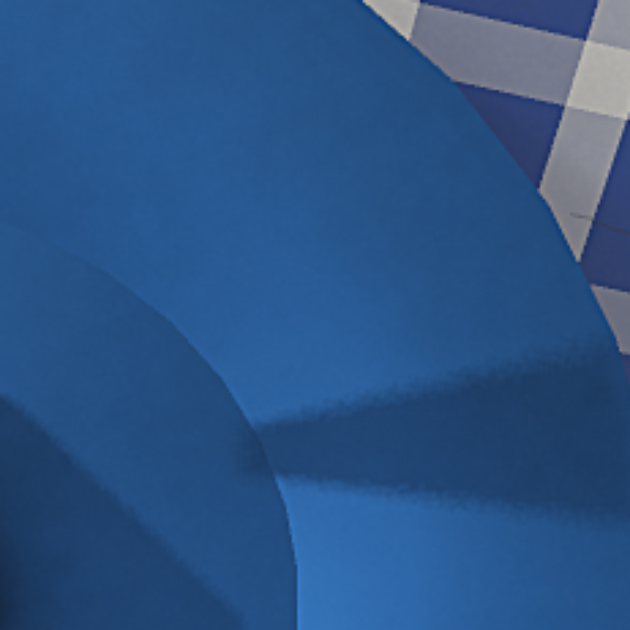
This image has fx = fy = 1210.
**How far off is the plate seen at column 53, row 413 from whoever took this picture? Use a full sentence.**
The photo places the plate seen at column 53, row 413 at a depth of 15.2 centimeters.

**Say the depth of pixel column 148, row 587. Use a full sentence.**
Pixel column 148, row 587 is at a depth of 15.9 centimeters.

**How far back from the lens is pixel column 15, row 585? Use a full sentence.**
The range from the camera to pixel column 15, row 585 is 15.8 centimeters.

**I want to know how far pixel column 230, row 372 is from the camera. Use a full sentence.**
From the viewpoint of this photo, pixel column 230, row 372 is 15.2 centimeters away.

